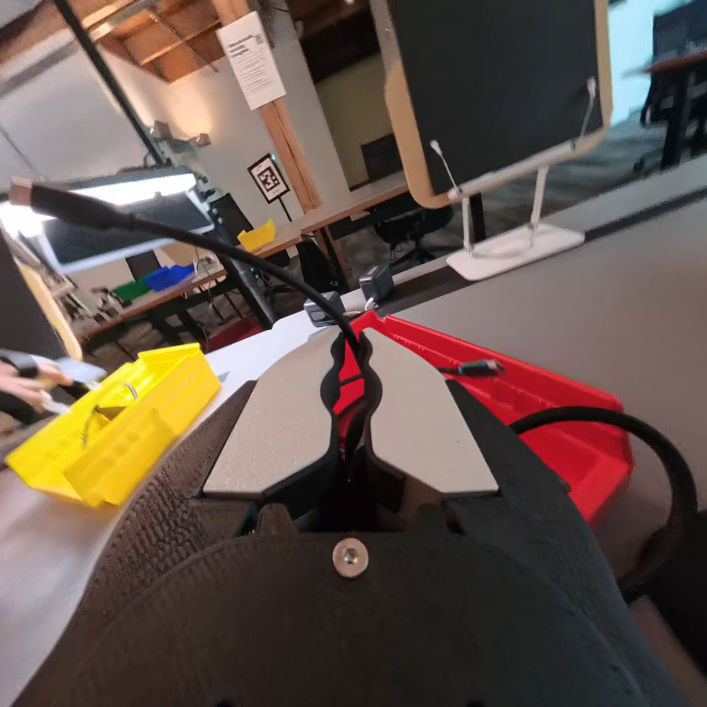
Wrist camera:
**Work out how far the point at (x=259, y=344) is from the camera's viewpoint.
(1) 0.72 m
(2) 0.42 m
(3) 1.22 m**
(1) 0.72 m

**From the camera's point of view, which is nearer: the point at (x=533, y=194) or the point at (x=35, y=95)?
(1) the point at (x=533, y=194)
(2) the point at (x=35, y=95)**
(1) the point at (x=533, y=194)

**Which is the more distant of the point at (x=211, y=193) and the point at (x=624, y=125)?
(1) the point at (x=624, y=125)
(2) the point at (x=211, y=193)**
(2) the point at (x=211, y=193)

**Work out how far the point at (x=612, y=29) is from the camera's viewpoint.
(1) 6.55 m
(2) 3.50 m
(3) 1.87 m**
(2) 3.50 m

**Could you work out the distance between the point at (x=35, y=95) and the point at (x=612, y=29)?
(1) 3.85 m
(2) 11.89 m
(3) 2.19 m
(4) 6.77 m**
(4) 6.77 m

**So how far away from us is the point at (x=179, y=186) in this picture?
(1) 0.93 m
(2) 1.62 m
(3) 0.54 m**
(3) 0.54 m

